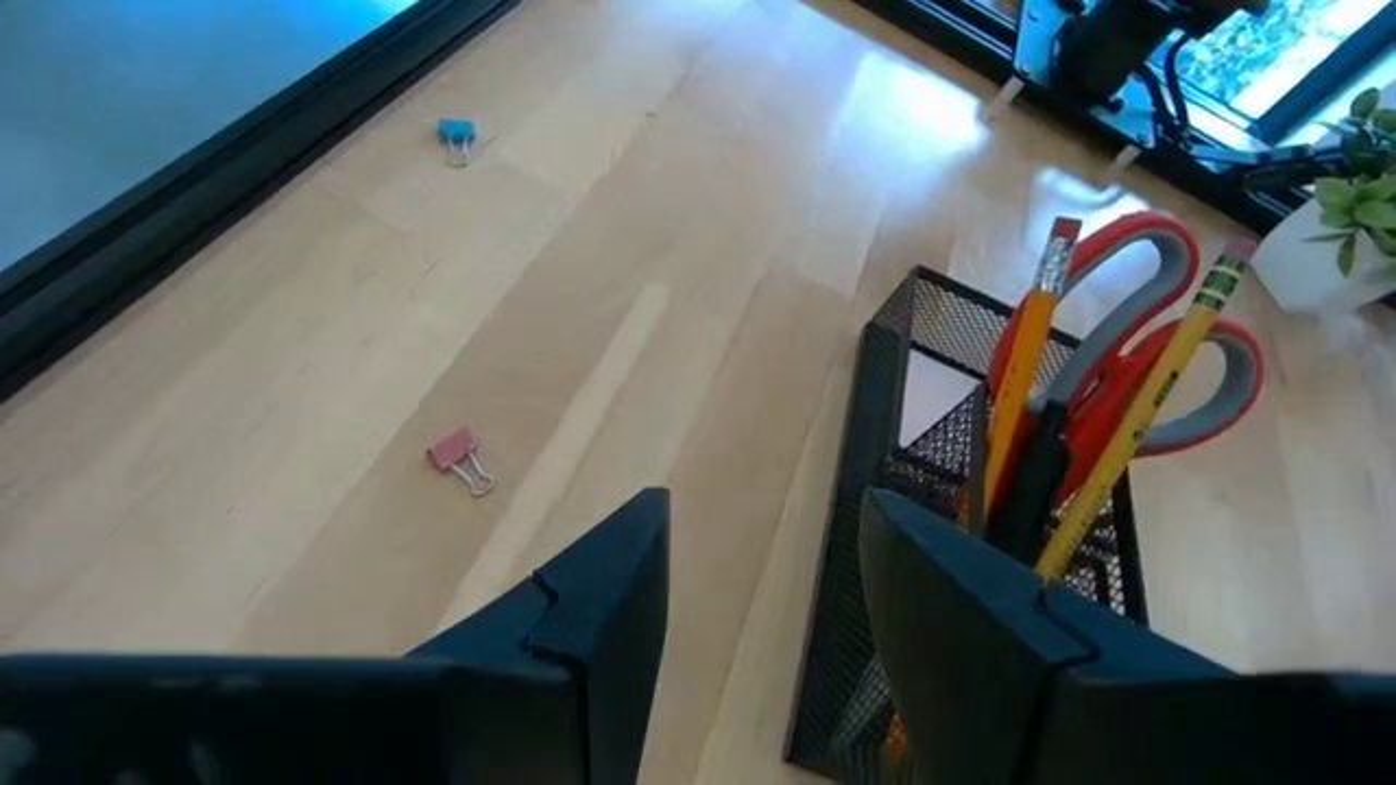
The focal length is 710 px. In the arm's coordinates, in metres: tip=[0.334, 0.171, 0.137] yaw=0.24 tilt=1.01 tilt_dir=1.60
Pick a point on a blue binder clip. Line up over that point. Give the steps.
Blue binder clip: at (456, 138)
Where the gripper would land: (595, 716)
Error right in the picture ≈ -0.091 m
Error up in the picture ≈ 0.244 m
Picture right, in the arm's axes = (cos(yaw), sin(yaw)) = (cos(0.24), sin(0.24)) = (0.971, 0.238)
Picture up, in the arm's axes = (-sin(yaw), cos(yaw)) = (-0.238, 0.971)
Move = error right × picture right + error up × picture up = -0.091 × (0.971, 0.238) + 0.244 × (-0.238, 0.971) = (-0.146, 0.215) m
Goal = tip + move = (0.334, 0.171) + (-0.146, 0.215) = (0.188, 0.386) m
Distance to move = √((-0.146)² + 0.215²) = 0.260 m
Lined up before the move (within 0.02 m)? 0.260 ≥ 0.02, so no
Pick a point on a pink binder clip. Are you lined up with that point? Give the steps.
Pink binder clip: at (456, 456)
Where the gripper would land: (595, 716)
Error right in the picture ≈ -0.058 m
Error up in the picture ≈ 0.081 m
Picture right, in the arm's axes = (cos(yaw), sin(yaw)) = (cos(0.24), sin(0.24)) = (0.971, 0.238)
Picture up, in the arm's axes = (-sin(yaw), cos(yaw)) = (-0.238, 0.971)
Move = error right × picture right + error up × picture up = -0.058 × (0.971, 0.238) + 0.081 × (-0.238, 0.971) = (-0.076, 0.065) m
Goal = tip + move = (0.334, 0.171) + (-0.076, 0.065) = (0.258, 0.236) m
Distance to move = √((-0.076)² + 0.065²) = 0.100 m
Lined up (within 0.02 m)? 0.100 ≥ 0.02, so no
